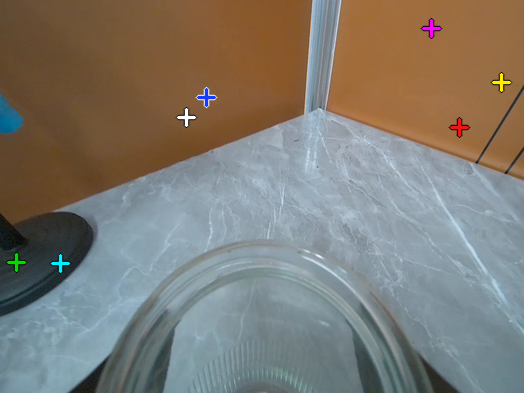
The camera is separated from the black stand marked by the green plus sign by 217 mm.
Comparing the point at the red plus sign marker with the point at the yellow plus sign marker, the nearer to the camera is the point at the yellow plus sign marker.
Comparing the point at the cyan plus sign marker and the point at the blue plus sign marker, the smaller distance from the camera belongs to the point at the cyan plus sign marker.
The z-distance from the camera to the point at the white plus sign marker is 388 mm.
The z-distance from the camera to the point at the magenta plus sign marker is 345 mm.
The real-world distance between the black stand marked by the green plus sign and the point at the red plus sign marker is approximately 617 mm.
